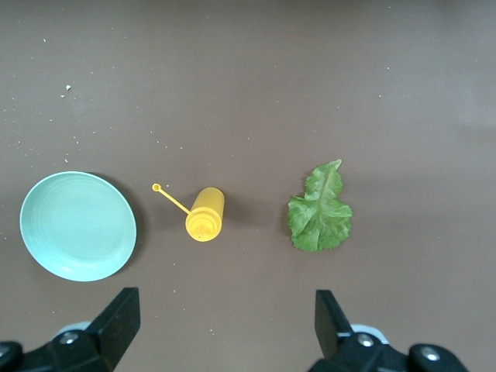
(1) Which of the yellow plastic squeeze bottle at 204,220 or the green lettuce leaf would a right-to-left scan of the image pass over second?
Solution: the yellow plastic squeeze bottle
(2) If you nudge a selection box from the yellow plastic squeeze bottle at 204,220 to the green lettuce leaf on this image using arrow keys, do you press right or left?
Solution: right
